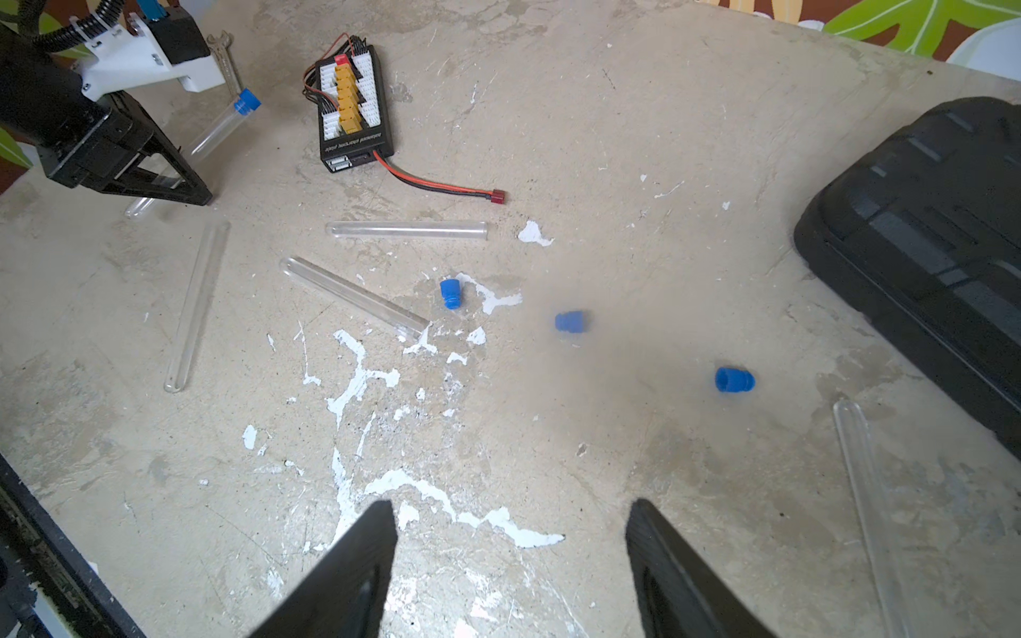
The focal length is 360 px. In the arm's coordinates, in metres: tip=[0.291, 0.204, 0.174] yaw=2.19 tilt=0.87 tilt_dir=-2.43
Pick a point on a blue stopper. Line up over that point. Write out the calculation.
Blue stopper: pixel (735, 379)
Spot straight below the gripper: (534, 498)
Error right in the image ~ 0.137 m
Error up in the image ~ 0.070 m
Image right, in the arm's axes = (cos(yaw), sin(yaw)) = (cos(2.19), sin(2.19)) = (-0.580, 0.814)
Image up, in the arm's axes = (-sin(yaw), cos(yaw)) = (-0.814, -0.580)
Move = error right * image right + error up * image up = 0.137 * (-0.580, 0.814) + 0.070 * (-0.814, -0.580) = (-0.136, 0.071) m
Target = tip + move = (0.291, 0.204) + (-0.136, 0.071) = (0.155, 0.275) m
Length of the move = sqrt((-0.136)**2 + 0.071**2) = 0.153 m
Lined up to begin with (within 0.02 m)? 0.153 >= 0.02, so no
